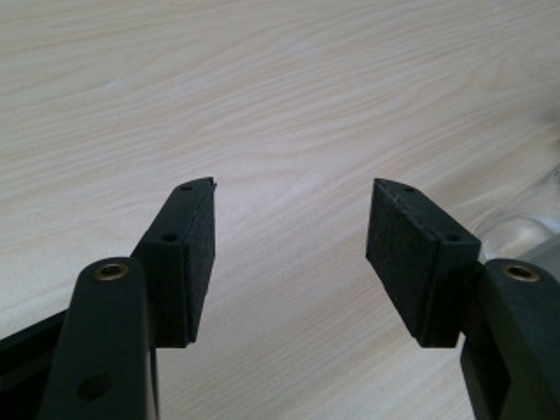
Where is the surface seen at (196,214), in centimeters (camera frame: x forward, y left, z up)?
(9.2, 2.0, -0.1)

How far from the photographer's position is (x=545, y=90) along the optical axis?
0.34 m

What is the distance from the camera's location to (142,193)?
0.21m

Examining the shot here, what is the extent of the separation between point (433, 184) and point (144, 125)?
0.19 metres

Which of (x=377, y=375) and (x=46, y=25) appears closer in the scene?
(x=377, y=375)

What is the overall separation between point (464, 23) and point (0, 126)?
15.77 inches

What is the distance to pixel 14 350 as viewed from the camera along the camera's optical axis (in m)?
0.06

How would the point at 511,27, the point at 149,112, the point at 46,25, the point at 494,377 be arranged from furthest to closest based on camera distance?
the point at 511,27 → the point at 46,25 → the point at 149,112 → the point at 494,377

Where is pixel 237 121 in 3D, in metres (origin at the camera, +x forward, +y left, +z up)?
(0.251, 0.029, 0.059)

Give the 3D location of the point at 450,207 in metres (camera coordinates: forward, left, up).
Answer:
(0.248, -0.110, 0.002)

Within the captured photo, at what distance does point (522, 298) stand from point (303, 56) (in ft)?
0.89

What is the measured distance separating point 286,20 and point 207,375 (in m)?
0.28

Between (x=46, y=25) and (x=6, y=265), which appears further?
(x=46, y=25)

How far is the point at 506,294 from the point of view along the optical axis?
6.9 centimetres

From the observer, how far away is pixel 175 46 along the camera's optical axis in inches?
10.95

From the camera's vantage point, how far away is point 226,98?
10.23 inches

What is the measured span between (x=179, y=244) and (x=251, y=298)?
12.0cm

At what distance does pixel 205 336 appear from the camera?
17.7 cm

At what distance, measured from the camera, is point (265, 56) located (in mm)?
291

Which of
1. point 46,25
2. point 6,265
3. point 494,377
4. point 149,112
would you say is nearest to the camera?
point 494,377

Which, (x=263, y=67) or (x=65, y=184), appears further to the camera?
(x=263, y=67)

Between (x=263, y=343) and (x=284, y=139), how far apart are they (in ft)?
0.43

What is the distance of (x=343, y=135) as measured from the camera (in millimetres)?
263
